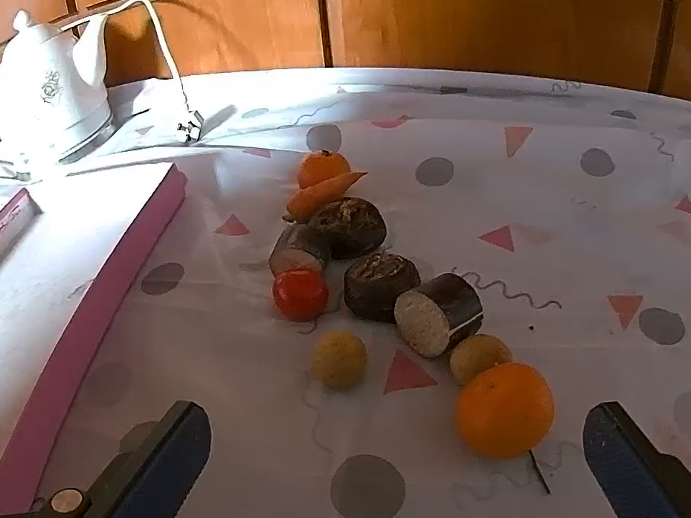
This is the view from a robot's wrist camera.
toward the red tomato located at [300, 290], the camera-relative depth direction for the white electric kettle located at [47, 82]: closer
The horizontal direction the carrot located at [329, 190] must move in the image to reach the white electric kettle located at [47, 82] is left.
In this picture, the white electric kettle located at [47, 82] is positioned, with respect to the red tomato located at [300, 290], to the left.
Sliding the red tomato located at [300, 290] over to the white electric kettle located at [47, 82] would move it in the image in this vertical direction: up.
Looking at the image, the red tomato located at [300, 290] is positioned relative to the carrot located at [329, 190] in this vertical direction: down.
